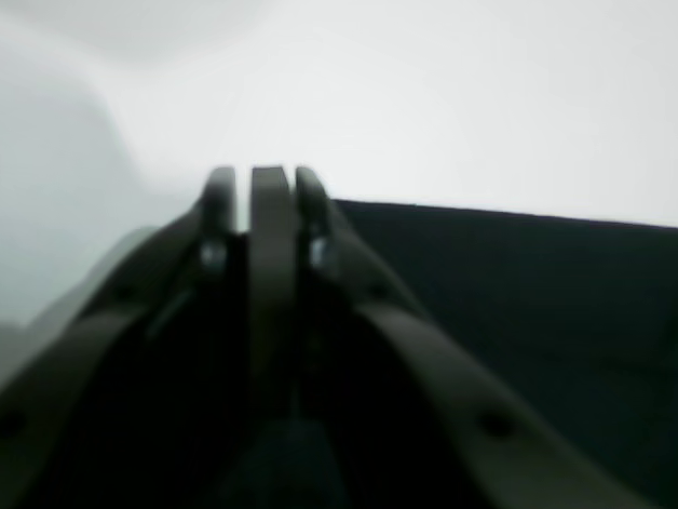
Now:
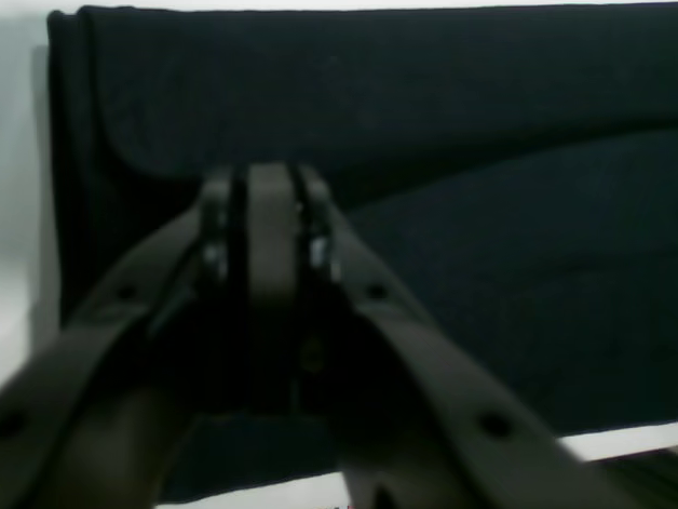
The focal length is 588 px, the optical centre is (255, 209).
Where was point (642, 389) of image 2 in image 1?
out of view
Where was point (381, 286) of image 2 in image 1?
on the gripper
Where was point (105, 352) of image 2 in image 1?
on the gripper
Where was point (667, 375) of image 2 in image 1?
out of view
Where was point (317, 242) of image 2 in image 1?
on the gripper
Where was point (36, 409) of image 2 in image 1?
on the gripper
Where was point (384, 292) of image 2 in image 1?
on the gripper
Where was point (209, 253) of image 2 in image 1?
on the gripper
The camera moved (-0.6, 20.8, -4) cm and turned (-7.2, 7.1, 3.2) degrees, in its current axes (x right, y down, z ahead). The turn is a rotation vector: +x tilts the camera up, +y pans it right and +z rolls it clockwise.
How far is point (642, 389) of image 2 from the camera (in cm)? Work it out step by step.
Match in image 1: out of view, so can't triangulate
Depth by eye ≈ 22.5 cm
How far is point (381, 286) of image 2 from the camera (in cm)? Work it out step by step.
Match in image 1: it moves with the camera, so can't triangulate
Depth by eye ≈ 8.8 cm
